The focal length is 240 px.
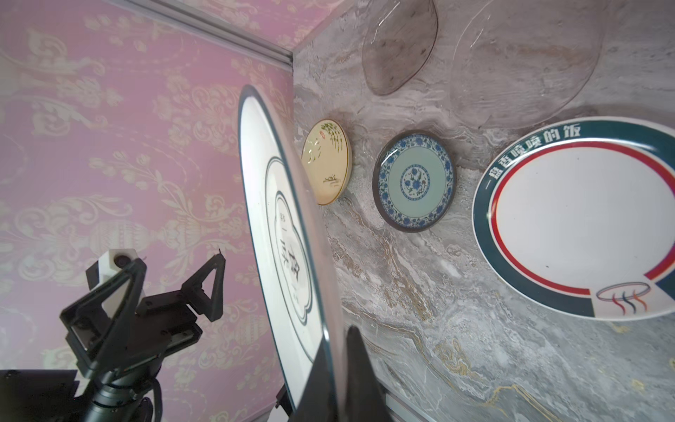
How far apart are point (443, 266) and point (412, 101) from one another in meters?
0.250

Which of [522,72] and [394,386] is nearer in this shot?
[522,72]

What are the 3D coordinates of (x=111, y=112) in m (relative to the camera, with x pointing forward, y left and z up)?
(0.499, 0.481, 0.183)

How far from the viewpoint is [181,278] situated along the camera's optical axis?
0.587 meters

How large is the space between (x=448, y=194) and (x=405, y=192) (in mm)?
75

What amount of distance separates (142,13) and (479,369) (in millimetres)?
892

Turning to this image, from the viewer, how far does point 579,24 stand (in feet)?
0.788

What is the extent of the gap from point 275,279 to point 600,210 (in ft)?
1.011

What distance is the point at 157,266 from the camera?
55.6cm

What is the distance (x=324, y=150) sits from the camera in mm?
564

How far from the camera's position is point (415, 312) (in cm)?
39.3

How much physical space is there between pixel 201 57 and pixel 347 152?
46.4 centimetres

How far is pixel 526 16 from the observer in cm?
27.3

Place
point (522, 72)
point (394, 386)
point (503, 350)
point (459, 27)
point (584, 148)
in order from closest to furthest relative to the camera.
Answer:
1. point (584, 148)
2. point (522, 72)
3. point (503, 350)
4. point (459, 27)
5. point (394, 386)

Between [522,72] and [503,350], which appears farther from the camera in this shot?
[503,350]

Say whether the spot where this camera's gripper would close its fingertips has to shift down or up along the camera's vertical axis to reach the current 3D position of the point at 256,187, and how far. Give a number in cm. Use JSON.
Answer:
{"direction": "up", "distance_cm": 6.1}

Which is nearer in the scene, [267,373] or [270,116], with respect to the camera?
[270,116]

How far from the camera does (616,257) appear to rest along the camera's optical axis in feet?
0.732

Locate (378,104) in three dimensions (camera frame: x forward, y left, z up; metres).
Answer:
(0.444, -0.072, 0.176)

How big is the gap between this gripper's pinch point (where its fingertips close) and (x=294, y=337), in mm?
73

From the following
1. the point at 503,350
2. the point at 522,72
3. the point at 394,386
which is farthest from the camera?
the point at 394,386

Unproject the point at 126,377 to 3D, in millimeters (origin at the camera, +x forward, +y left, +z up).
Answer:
(246, 222, -167)

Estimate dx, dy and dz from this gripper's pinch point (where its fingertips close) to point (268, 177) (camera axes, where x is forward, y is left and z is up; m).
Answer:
(0.039, 0.039, 0.065)

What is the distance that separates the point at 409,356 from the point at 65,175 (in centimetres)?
71.8

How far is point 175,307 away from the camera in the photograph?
304 mm

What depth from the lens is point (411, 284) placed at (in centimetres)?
39.8

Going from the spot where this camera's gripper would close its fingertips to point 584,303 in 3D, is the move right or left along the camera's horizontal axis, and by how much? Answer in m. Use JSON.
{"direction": "right", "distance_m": 0.242}
